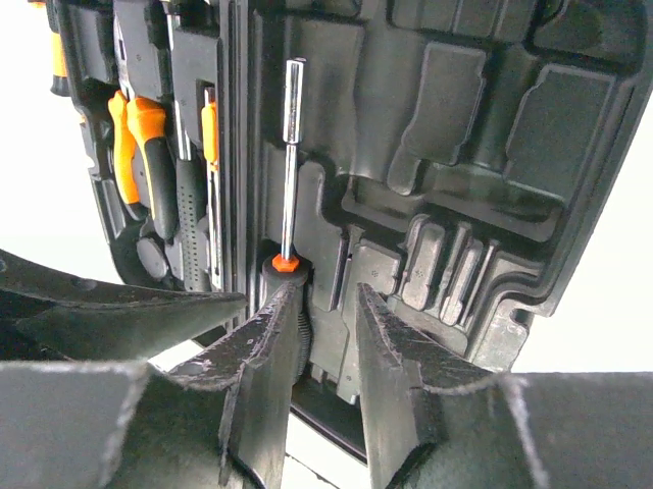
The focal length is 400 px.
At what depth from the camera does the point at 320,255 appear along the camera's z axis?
0.195 m

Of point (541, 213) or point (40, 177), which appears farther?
point (40, 177)

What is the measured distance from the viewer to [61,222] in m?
0.436

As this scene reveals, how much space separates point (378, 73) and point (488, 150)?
0.050m

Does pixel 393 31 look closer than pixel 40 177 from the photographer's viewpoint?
Yes

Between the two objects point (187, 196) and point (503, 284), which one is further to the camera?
point (187, 196)

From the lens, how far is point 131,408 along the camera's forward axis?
0.032 m

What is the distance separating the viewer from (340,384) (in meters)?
0.229

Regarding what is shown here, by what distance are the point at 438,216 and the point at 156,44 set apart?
168 millimetres

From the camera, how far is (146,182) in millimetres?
266

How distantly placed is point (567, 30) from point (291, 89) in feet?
0.325

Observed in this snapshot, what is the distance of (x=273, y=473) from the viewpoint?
8.6 cm

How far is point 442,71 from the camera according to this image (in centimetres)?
13.2

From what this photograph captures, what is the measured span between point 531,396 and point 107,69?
10.75 inches

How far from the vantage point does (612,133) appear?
116mm

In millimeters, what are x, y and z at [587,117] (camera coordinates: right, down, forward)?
(77, -38, 117)

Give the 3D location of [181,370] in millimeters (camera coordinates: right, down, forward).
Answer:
(-27, 23, 72)

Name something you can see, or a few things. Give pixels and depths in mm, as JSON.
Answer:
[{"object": "orange collar", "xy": [286, 263], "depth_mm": 210}]
